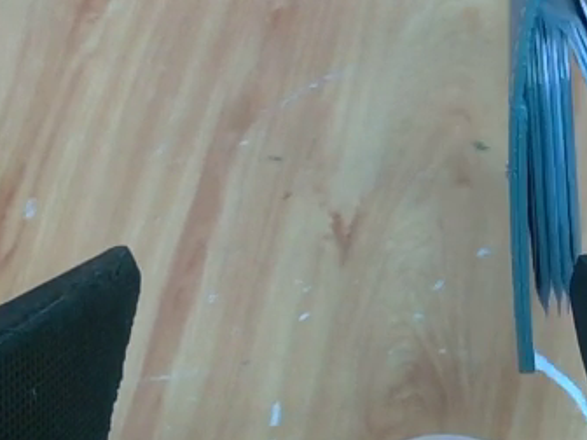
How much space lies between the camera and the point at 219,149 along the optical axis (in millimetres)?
337

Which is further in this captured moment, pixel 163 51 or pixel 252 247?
pixel 163 51

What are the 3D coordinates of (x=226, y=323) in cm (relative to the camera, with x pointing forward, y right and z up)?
(31.2, -2.6, -4.1)

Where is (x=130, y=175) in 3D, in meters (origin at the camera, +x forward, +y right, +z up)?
(0.347, -0.073, 0.021)

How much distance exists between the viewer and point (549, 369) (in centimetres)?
26.9

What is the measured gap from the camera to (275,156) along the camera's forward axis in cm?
32.8

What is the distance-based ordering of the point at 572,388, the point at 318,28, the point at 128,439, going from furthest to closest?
the point at 318,28 → the point at 128,439 → the point at 572,388

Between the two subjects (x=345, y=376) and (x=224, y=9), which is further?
(x=224, y=9)

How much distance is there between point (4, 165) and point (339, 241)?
17.2cm

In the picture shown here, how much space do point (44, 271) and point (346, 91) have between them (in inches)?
6.10

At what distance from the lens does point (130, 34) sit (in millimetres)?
371

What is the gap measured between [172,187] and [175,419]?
0.098 meters

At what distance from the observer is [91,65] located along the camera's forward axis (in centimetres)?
37.2

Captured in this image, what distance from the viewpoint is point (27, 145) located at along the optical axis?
369 millimetres

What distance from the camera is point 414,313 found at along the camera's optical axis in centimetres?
29.0

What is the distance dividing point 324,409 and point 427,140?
114 mm

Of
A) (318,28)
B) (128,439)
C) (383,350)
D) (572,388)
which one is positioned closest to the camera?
(572,388)

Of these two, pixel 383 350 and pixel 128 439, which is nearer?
pixel 383 350

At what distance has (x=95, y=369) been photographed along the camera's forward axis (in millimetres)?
131

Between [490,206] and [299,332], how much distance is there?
0.294 ft

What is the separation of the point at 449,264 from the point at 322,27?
0.411ft

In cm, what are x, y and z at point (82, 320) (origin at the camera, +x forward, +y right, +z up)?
(12.4, -3.3, -1.6)

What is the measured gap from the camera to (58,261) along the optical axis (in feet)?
1.130
